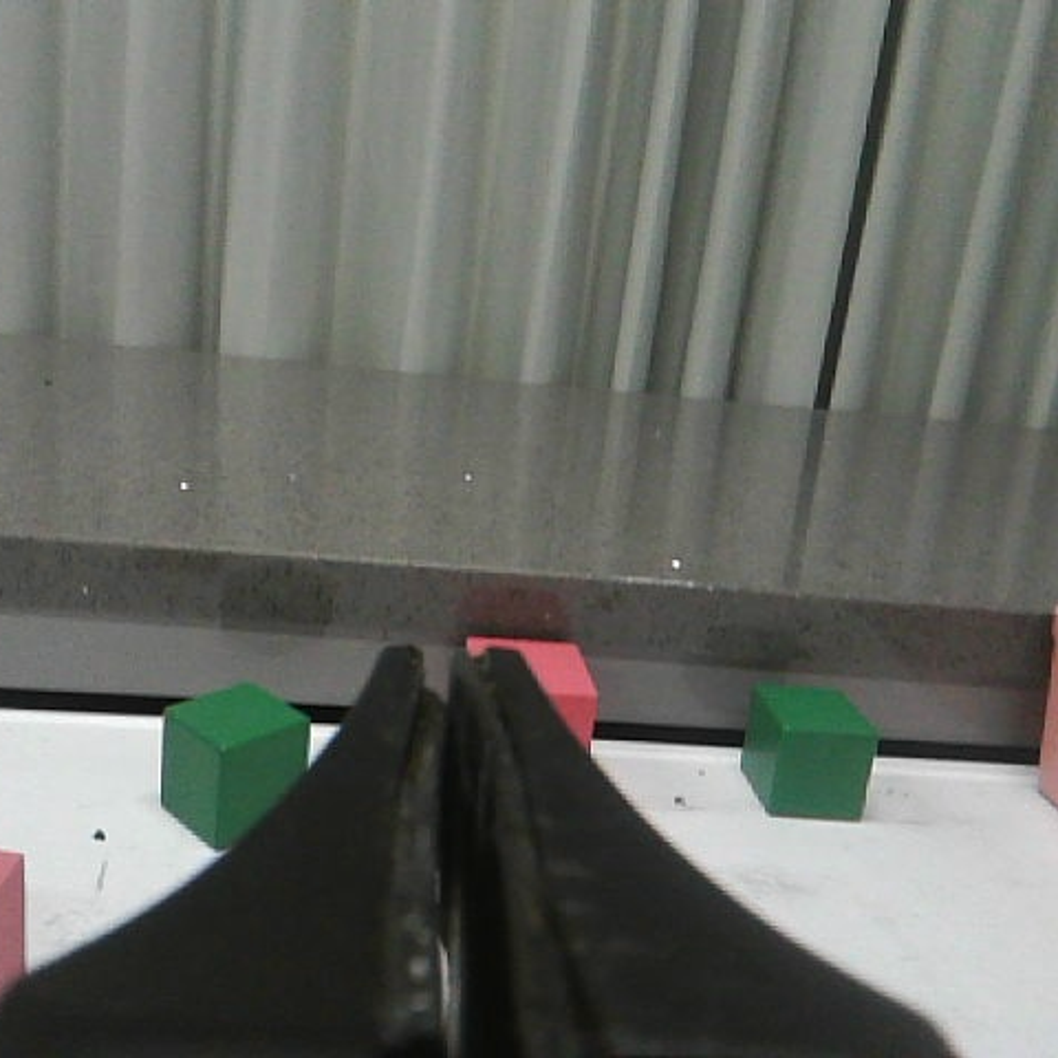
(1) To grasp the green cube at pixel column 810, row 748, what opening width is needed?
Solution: approx. 0.065 meters
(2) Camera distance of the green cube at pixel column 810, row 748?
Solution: approx. 0.538 meters
